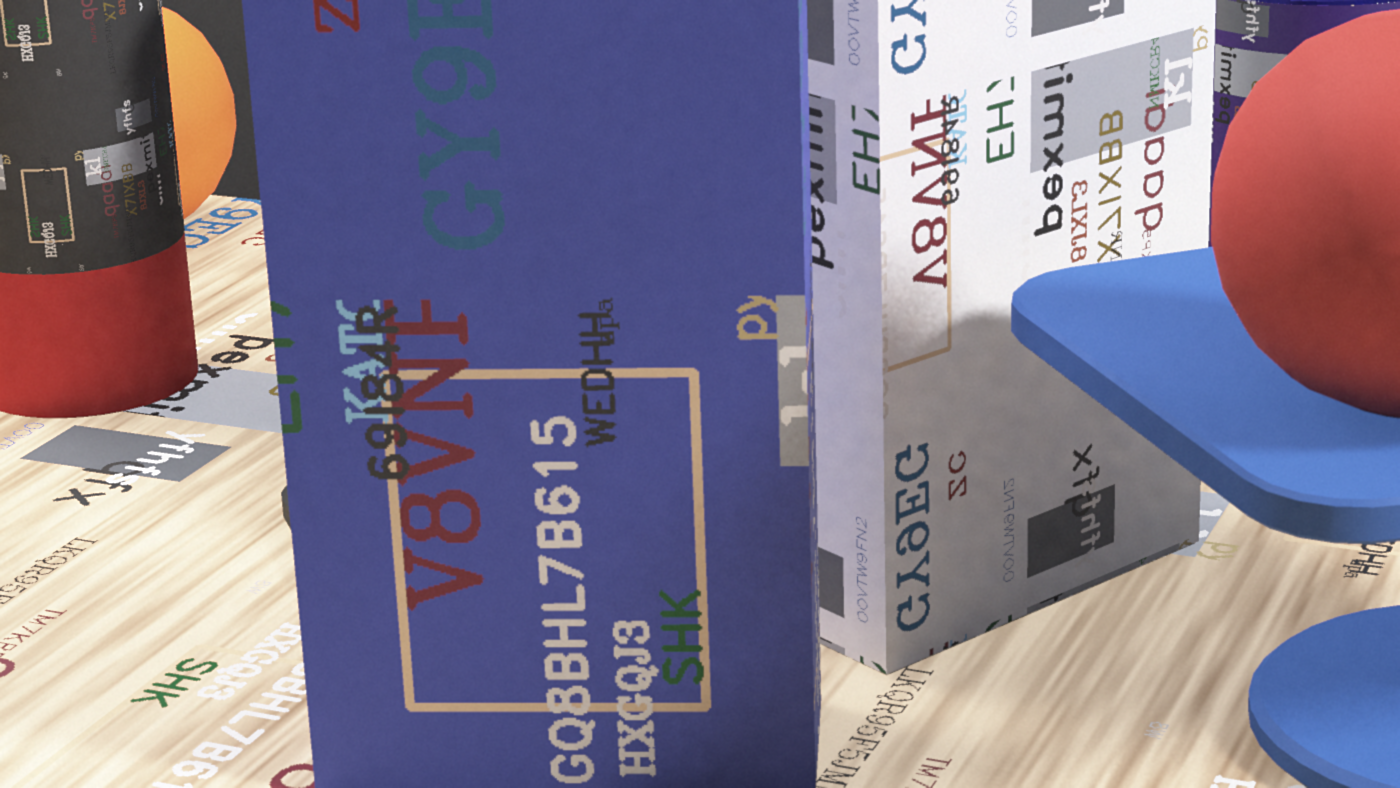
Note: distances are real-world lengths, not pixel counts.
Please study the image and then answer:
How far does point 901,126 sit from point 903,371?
5.1 cm

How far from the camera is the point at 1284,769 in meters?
0.555

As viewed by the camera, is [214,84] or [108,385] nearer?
[108,385]

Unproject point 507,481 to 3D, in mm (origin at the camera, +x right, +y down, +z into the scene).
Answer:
(-36, 16, 537)

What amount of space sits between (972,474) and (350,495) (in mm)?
138

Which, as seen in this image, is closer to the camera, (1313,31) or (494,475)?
(494,475)

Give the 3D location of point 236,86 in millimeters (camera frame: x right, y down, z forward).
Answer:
(-219, -145, 1360)

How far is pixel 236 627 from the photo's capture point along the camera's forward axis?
2.087 ft

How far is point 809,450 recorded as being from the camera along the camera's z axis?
0.536 m

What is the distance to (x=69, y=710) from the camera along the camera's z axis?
1.972ft

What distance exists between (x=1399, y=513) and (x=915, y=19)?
148 millimetres

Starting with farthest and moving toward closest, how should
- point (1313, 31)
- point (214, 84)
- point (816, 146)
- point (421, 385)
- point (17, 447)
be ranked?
point (214, 84) → point (17, 447) → point (1313, 31) → point (816, 146) → point (421, 385)

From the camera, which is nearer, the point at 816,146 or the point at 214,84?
the point at 816,146

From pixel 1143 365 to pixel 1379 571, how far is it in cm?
14.3

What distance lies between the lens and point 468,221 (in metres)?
0.519

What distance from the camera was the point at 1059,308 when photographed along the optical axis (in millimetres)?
557

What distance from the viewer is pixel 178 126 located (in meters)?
0.869

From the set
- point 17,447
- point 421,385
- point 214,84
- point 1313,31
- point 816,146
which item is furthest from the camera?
point 214,84

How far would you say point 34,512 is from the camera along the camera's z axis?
0.701 m

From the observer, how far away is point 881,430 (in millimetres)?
583

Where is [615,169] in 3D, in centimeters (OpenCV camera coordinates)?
(-1.5, -4.0, 51.4)

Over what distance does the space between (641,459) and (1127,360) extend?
0.300 ft

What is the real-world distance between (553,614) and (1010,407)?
0.117 metres
